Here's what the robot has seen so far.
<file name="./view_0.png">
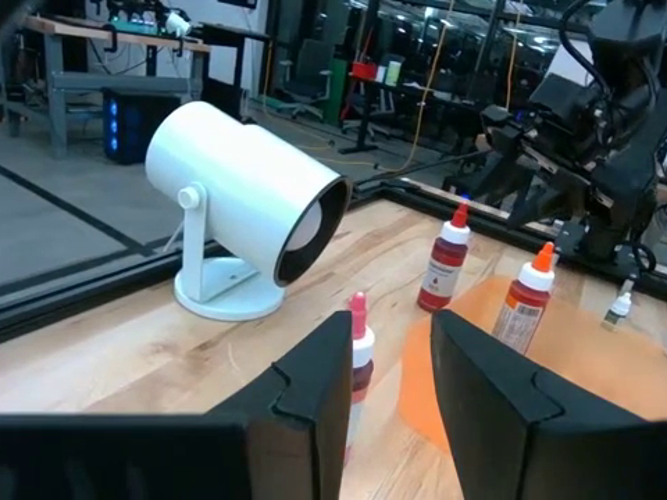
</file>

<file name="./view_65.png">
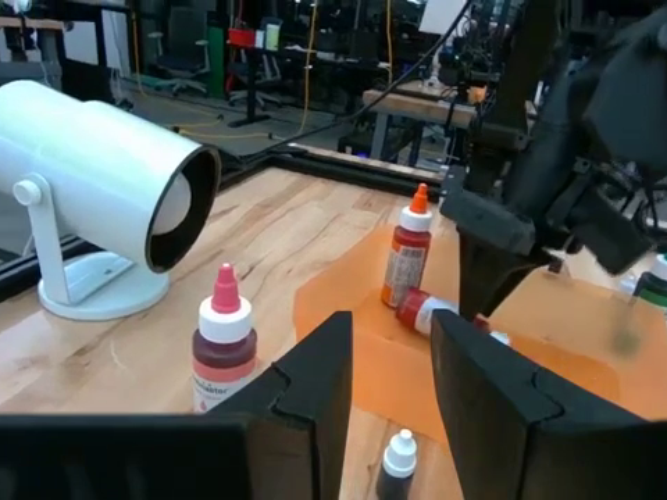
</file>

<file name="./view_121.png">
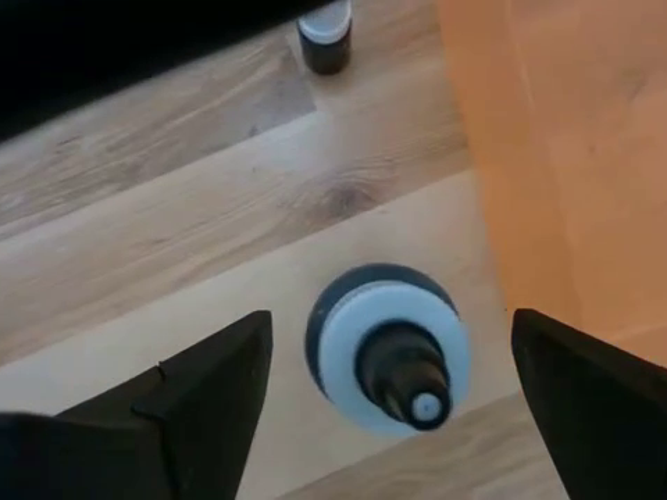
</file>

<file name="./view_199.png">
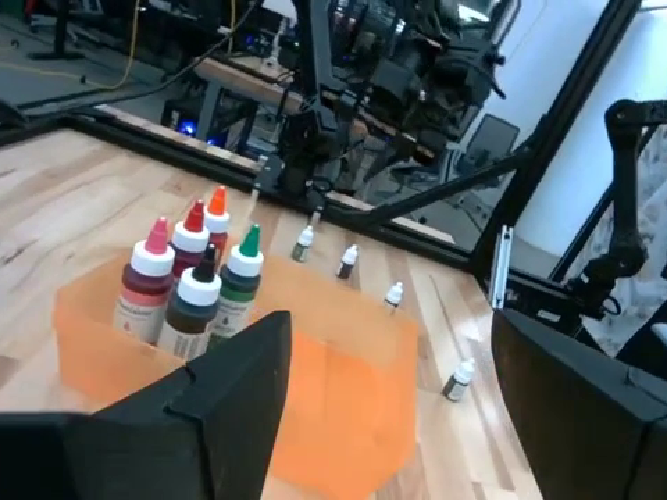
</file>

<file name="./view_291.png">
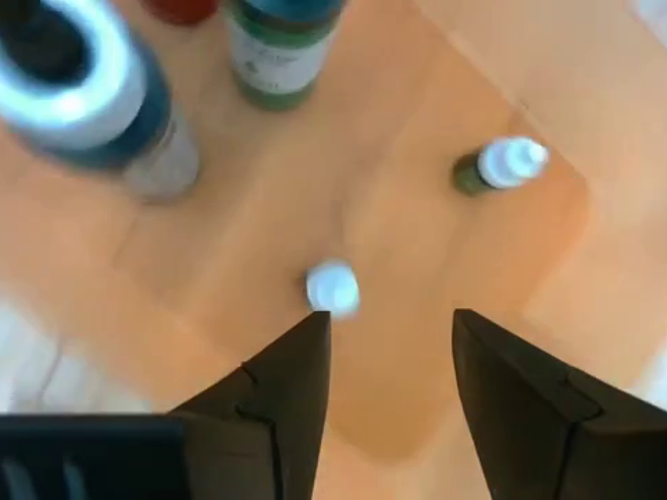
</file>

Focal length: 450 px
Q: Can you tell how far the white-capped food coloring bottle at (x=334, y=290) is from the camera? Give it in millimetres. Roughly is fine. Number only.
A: 171
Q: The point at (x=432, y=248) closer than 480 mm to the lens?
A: Yes.
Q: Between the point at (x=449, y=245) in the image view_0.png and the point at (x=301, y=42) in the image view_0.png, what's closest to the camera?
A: point at (x=449, y=245) in the image view_0.png
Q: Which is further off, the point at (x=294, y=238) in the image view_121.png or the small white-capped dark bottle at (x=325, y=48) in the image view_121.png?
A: point at (x=294, y=238) in the image view_121.png
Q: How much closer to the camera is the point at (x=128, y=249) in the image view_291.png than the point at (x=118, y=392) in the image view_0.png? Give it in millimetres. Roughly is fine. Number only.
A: 123
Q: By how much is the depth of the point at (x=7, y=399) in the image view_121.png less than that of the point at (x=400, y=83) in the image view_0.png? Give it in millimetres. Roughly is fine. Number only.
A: 3897
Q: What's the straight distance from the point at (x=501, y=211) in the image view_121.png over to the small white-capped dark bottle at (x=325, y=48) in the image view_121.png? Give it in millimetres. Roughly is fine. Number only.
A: 89
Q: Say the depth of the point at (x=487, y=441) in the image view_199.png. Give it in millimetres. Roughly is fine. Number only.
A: 451
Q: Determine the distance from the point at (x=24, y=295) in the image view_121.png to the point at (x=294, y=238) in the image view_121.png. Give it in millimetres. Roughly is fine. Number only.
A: 108
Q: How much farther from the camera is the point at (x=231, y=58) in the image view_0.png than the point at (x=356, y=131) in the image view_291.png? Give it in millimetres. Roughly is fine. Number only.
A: 3829
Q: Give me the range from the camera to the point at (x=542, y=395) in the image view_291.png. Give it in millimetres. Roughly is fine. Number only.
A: 63
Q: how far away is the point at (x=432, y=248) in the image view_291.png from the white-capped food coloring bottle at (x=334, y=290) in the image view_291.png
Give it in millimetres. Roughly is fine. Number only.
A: 63
